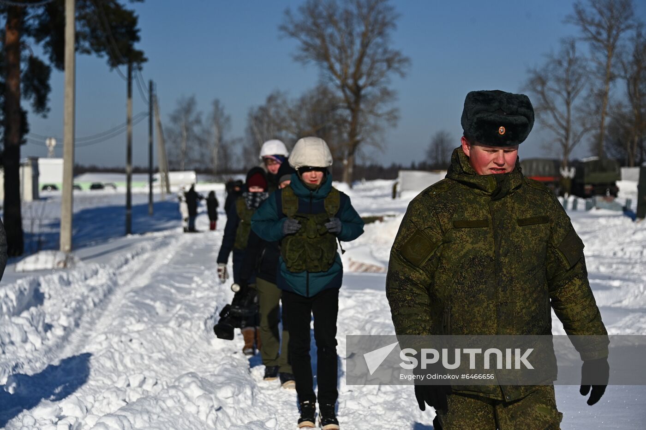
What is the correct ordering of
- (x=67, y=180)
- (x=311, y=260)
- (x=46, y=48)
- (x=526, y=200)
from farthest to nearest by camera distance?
(x=46, y=48) → (x=67, y=180) → (x=311, y=260) → (x=526, y=200)

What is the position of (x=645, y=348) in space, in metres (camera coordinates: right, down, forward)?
(2.85, 1.18, 6.34)

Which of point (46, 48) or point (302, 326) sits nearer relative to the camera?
point (302, 326)

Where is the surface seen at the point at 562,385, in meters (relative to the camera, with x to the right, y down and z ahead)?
(1.76, 1.25, 5.27)

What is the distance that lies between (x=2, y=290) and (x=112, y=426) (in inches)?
195

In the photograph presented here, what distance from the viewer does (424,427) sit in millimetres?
4730

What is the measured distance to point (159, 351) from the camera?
712 cm

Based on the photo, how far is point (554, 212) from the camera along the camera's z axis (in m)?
2.71

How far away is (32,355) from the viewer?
23.0 ft

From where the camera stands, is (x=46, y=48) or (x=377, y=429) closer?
(x=377, y=429)

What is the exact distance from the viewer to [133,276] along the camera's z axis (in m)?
14.1

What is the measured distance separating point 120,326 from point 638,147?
2823 inches

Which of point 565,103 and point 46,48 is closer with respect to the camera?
point 46,48

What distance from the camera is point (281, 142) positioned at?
22.1 feet

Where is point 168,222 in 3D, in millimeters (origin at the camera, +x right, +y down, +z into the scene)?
(-7214, 366, 33406)

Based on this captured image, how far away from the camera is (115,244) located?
20.5m

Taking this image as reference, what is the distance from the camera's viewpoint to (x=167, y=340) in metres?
7.45

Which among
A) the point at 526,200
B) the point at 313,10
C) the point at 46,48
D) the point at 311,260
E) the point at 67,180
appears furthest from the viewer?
the point at 313,10

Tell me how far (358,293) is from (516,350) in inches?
280

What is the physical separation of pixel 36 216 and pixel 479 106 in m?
28.7

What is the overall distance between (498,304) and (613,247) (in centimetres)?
1478

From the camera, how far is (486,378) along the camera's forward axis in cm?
262

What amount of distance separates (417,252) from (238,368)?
4.00m
